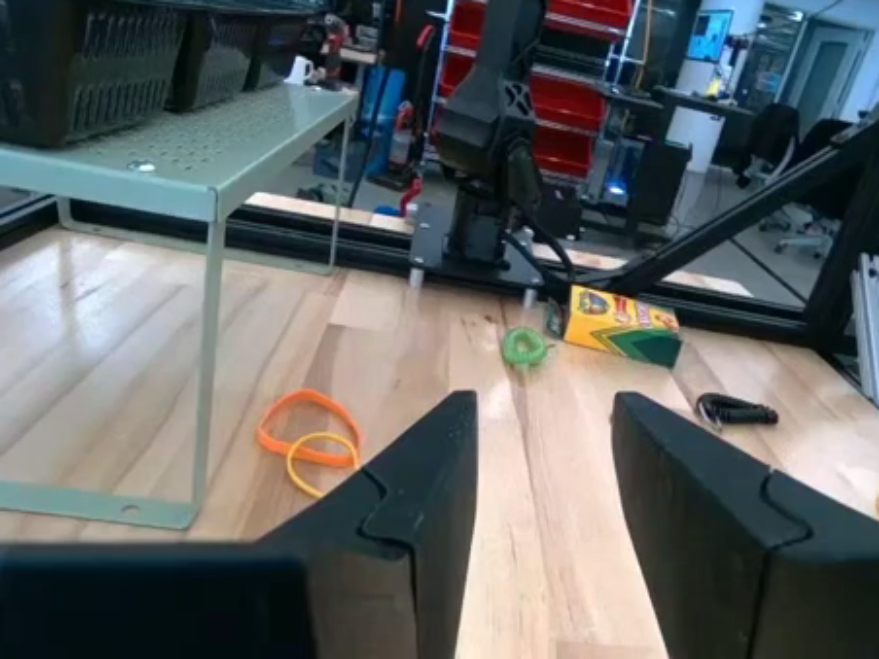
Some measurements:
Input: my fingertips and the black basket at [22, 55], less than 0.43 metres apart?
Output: Yes
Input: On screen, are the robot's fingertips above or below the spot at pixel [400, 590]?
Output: Above
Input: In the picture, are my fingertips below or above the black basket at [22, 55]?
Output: Below
